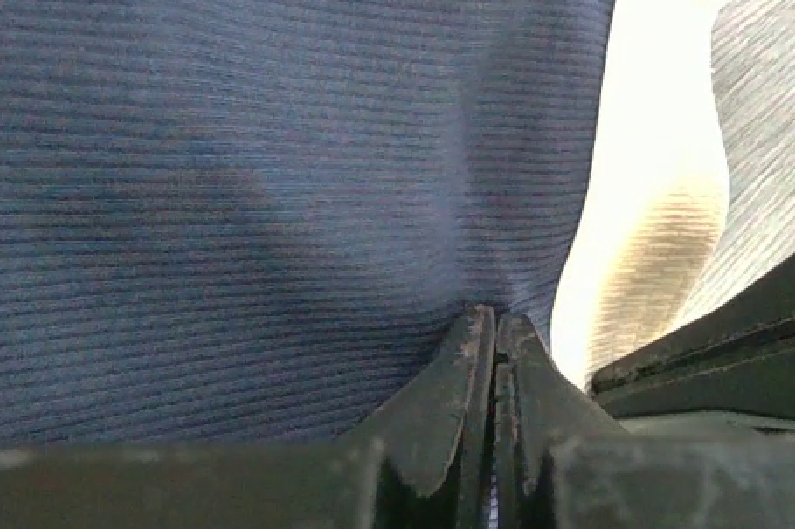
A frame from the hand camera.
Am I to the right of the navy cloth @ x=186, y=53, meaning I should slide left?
Yes.

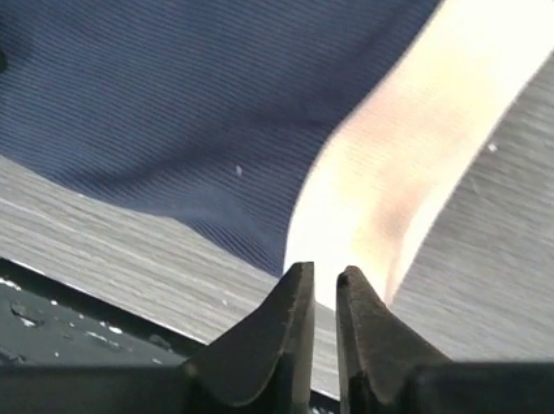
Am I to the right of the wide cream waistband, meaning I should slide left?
No.

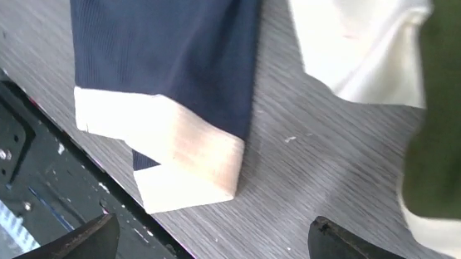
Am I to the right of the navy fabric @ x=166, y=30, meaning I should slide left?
Yes.

